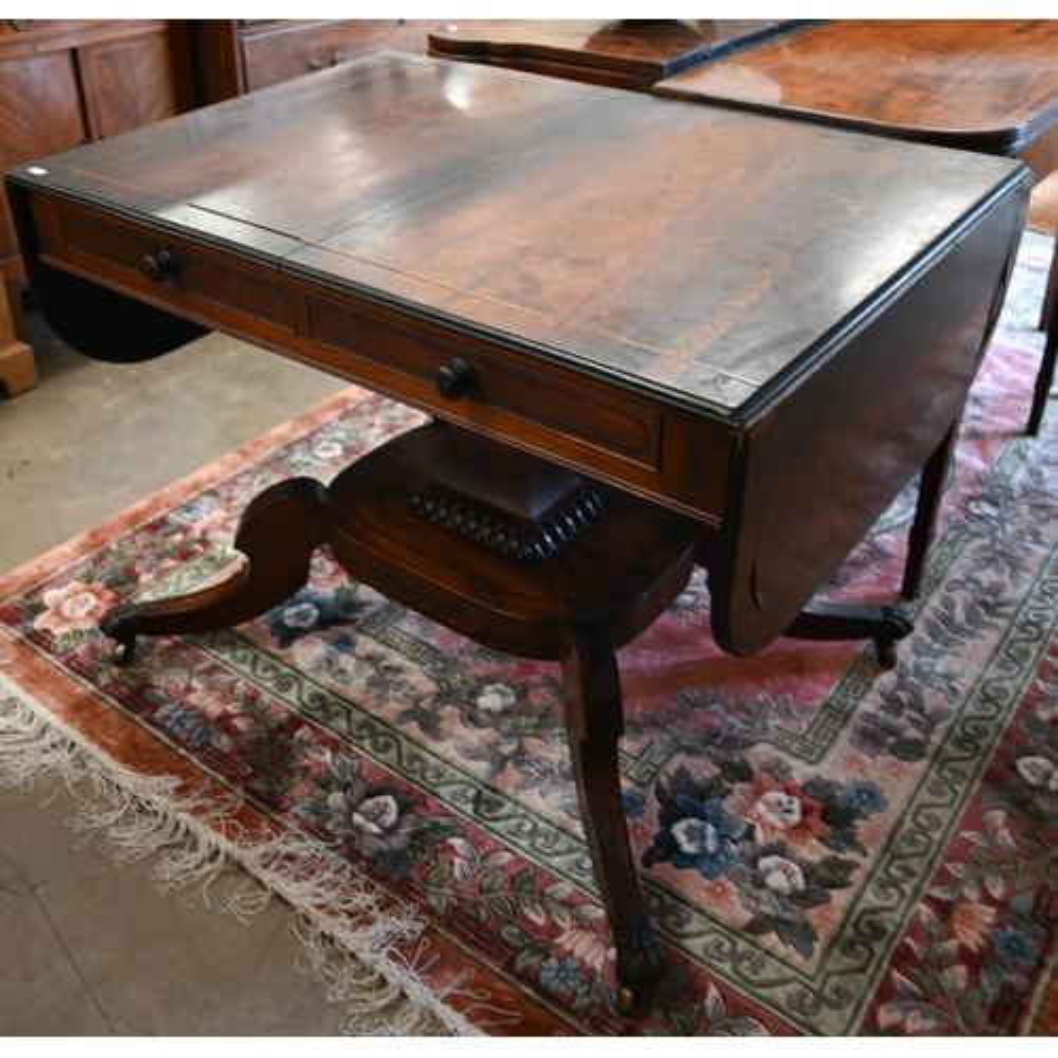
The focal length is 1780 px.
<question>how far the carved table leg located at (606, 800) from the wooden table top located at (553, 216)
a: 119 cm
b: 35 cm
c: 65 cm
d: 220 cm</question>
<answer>c</answer>
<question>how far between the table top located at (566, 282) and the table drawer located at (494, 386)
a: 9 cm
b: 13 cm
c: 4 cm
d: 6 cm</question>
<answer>b</answer>
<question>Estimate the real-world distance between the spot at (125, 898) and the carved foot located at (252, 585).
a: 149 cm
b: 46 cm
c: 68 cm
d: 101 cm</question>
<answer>b</answer>
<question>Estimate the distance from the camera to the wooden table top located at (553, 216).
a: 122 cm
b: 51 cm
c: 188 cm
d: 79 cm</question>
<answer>c</answer>
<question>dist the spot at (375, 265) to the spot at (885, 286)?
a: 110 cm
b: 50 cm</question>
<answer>b</answer>
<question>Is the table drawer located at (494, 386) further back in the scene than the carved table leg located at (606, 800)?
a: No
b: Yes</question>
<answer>a</answer>
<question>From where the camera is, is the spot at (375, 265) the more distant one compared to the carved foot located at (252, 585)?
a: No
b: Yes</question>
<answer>a</answer>
